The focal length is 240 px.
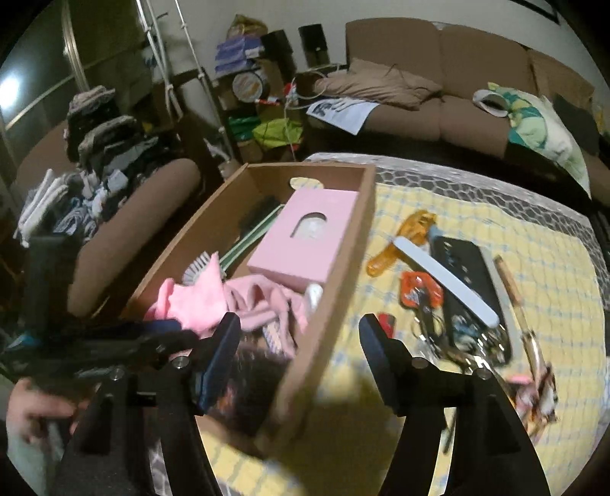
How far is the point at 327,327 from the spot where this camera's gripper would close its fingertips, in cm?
5.9

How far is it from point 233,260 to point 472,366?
343 mm

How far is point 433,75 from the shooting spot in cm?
87.9

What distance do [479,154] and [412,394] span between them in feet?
3.260

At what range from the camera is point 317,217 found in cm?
34.0

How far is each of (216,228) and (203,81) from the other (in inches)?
40.45

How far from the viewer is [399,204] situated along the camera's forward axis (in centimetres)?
36.9

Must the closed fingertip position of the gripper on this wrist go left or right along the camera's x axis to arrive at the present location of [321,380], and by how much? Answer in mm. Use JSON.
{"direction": "right", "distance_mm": 23}

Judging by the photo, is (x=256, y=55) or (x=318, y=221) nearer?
(x=318, y=221)

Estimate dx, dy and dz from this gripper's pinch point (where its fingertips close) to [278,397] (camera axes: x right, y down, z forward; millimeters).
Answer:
(-15, 64, 12)

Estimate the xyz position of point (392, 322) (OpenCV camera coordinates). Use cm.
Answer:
(10.4, 7.7, 24.0)

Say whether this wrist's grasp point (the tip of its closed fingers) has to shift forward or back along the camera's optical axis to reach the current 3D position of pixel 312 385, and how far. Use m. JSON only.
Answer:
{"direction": "forward", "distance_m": 0.059}

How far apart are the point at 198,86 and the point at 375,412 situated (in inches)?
64.11

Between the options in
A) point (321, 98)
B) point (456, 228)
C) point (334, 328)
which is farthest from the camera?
point (321, 98)

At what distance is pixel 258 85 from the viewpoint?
4.055 ft

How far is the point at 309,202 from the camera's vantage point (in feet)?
1.169

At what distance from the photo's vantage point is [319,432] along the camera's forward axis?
0.183 meters

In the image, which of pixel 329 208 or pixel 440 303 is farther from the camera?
pixel 329 208

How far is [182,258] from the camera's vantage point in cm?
29.9

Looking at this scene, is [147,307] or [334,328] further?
[147,307]

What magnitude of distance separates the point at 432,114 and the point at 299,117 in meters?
0.655

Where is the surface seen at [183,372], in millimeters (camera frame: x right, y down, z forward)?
(-42, 43, 70)

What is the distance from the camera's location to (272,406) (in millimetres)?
137

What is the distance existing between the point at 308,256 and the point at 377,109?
851 mm

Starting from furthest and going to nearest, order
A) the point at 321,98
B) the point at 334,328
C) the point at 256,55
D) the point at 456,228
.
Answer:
the point at 256,55 → the point at 321,98 → the point at 456,228 → the point at 334,328

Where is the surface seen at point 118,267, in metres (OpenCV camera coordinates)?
(-0.570, 0.044, 0.581)

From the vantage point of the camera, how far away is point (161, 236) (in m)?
0.714
